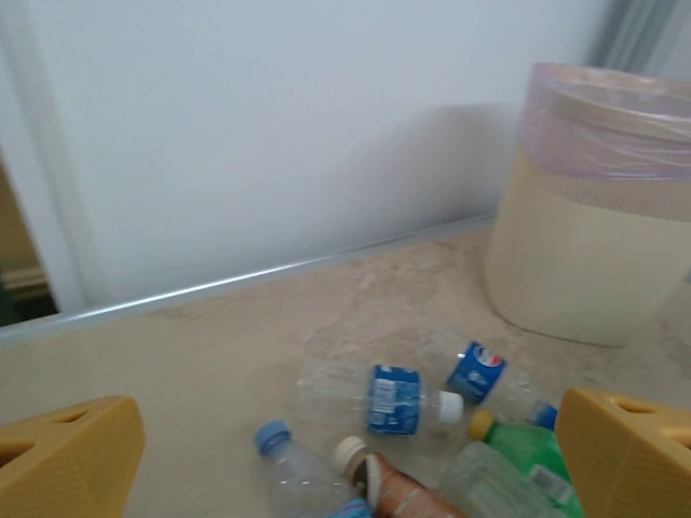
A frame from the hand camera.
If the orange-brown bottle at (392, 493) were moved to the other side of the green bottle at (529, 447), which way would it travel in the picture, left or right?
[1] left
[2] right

[2]

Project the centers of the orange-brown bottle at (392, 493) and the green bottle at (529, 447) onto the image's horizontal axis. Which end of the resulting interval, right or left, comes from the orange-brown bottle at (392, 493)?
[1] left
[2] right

[1]

